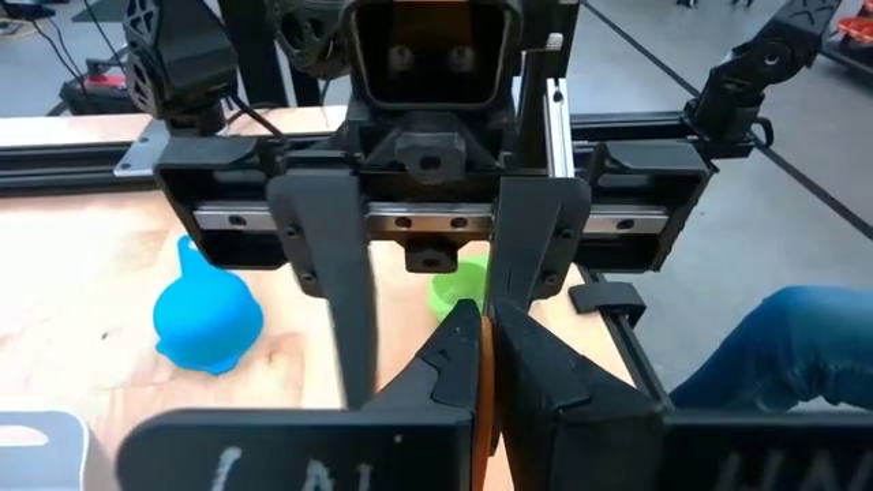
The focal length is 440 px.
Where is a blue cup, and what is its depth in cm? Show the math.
Position in the image: (208, 315)
Endpoints: (166, 289), (246, 351)
Size in pixels = √((246 - 166)² + (351 - 289)²) = 101 px
True size ≈ 7.0 cm
Depth = focal length · true size / size in pixels = 440 · 7.0 / 101 = 30.5 cm
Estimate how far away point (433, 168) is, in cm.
13.5
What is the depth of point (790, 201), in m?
1.815
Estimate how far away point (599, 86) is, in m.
2.576
